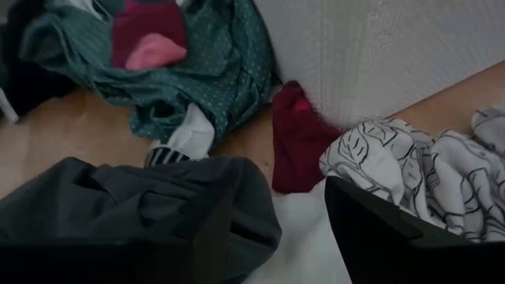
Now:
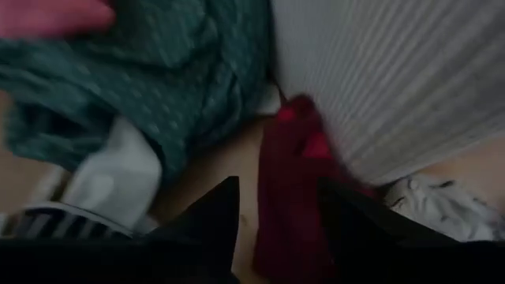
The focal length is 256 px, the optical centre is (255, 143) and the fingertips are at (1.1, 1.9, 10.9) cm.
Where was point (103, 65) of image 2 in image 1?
[183, 77]
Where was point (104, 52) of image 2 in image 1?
[183, 71]
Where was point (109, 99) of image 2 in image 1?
[187, 91]
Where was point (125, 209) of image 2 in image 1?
[196, 150]
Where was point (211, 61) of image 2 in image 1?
[237, 72]
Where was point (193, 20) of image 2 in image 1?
[225, 50]
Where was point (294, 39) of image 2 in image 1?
[282, 49]
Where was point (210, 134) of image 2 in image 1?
[241, 115]
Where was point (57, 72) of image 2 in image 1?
[164, 81]
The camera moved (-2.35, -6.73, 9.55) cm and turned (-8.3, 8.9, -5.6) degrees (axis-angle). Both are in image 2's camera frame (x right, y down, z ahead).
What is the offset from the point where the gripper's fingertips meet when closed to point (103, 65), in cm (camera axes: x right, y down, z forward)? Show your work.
Same point in image 1: (183, 77)
Lens distortion: small
Without the rotation = (183, 77) rotated by (8.3, -8.9, 5.6) degrees = (142, 21)
Shift in y = 21 - 65 = -44 px
Pixels from centre = 21 - 143 = -122 px
Depth = (focal length × move down - pixels from centre × move ahead) / shift = (256 × (-6.73) - (-122) × 9.55) / (-44) = (-1722.88 - (-1165.1)) / (-44) = -557.78 / (-44) = 12.7 cm
Right of the camera = (x - centre x) × depth / focal length = (103 - 255) × 12.7 / 256 = -7.5 cm
Down from the camera = (y - centre y) × depth / focal length = (65 - 143) × 12.7 / 256 = -3.9 cm
From the fingertips = (right, down, depth) - fingertips = (-7.5, -3.9, 12.7) - (1.1, 1.9, 10.9) = (-8.6, -5.8, 1.8) cm
Is that point where the fingertips would close? no
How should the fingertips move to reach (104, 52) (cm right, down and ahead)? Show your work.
Same point in image 1: (183, 71)
Lens distortion: small
Without the rotation = (183, 71) rotated by (8.3, -8.9, 5.6) degrees = (142, 14)
Shift in x = 142 - 104 = 38 px
Pixels from centre = 142 - 255 = -113 px
Depth = (focal length × move right - pixels from centre × move ahead) / shift = (256 × (-2.35) - (-113) × 9.55) / 38 = (-601.6 - (-1079.15)) / 38 = 477.55 / 38 = 12.6 cm
Right of the camera = (x - centre x) × depth / focal length = (104 - 255) × 12.6 / 256 = -7.4 cm
Down from the camera = (y - centre y) × depth / focal length = (52 - 143) × 12.6 / 256 = -4.5 cm
From the fingertips = (right, down, depth) - fingertips = (-7.4, -4.5, 12.6) - (1.1, 1.9, 10.9) = (-8.5, -6.4, 1.7) cm
Is that point where the fingertips would close? no
